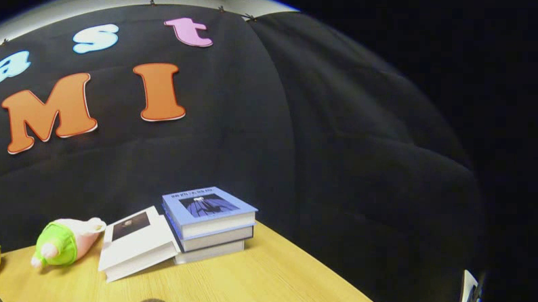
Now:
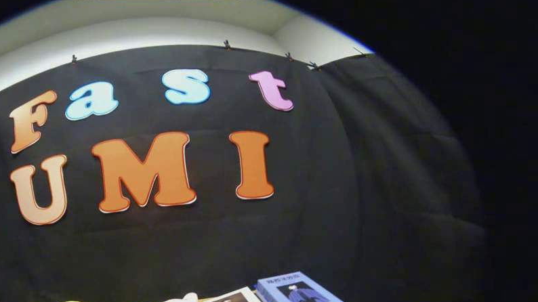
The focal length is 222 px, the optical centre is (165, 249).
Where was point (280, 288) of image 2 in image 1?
[182, 200]
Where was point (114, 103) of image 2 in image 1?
[27, 64]
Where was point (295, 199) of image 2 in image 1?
[211, 121]
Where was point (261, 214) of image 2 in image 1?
[173, 136]
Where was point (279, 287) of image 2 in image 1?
[182, 199]
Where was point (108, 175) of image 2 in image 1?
[15, 121]
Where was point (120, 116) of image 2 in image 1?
[30, 72]
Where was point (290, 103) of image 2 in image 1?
[208, 41]
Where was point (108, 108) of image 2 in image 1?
[20, 69]
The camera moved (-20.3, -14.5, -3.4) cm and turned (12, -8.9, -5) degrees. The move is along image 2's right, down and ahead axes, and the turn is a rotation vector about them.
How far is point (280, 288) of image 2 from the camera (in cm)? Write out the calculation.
In image 1: (182, 200)
Lens distortion: too large to triangulate
Depth by eye ≈ 57.7 cm
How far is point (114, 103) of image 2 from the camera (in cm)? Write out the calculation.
In image 1: (27, 64)
Lens distortion: too large to triangulate
Depth by eye ≈ 67.9 cm
